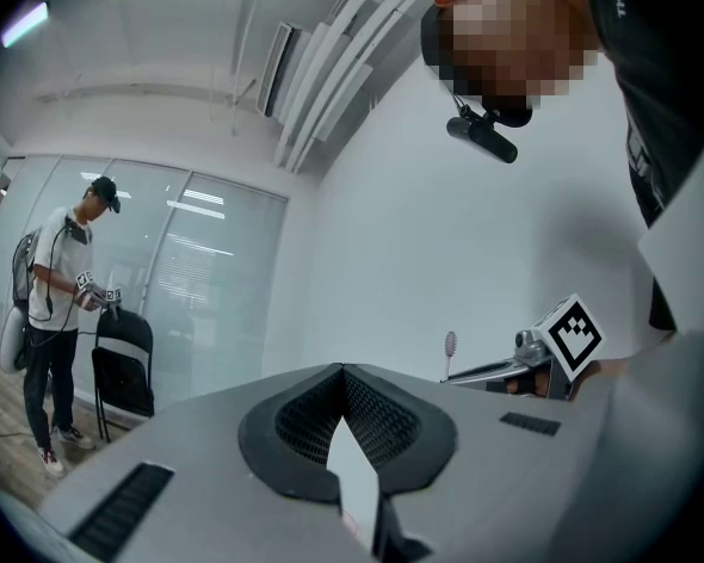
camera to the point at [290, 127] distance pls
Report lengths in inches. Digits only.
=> 48.8
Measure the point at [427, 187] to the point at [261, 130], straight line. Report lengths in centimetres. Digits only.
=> 220.8
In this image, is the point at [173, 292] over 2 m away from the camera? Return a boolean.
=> false
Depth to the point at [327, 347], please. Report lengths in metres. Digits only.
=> 1.046
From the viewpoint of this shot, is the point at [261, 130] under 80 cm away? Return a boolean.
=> false
